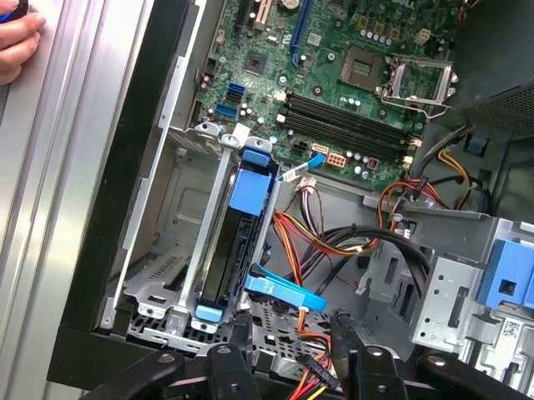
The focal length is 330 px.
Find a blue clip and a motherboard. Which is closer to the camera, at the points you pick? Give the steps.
Blue clip: at (271, 285), depth: about 19.5 cm
Motherboard: at (301, 71), depth: about 35.6 cm
Comparison: 19.5 < 35.6
Closer to the camera: blue clip
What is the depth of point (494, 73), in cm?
28.7
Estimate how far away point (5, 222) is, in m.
0.36
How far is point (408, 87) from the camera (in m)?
0.37
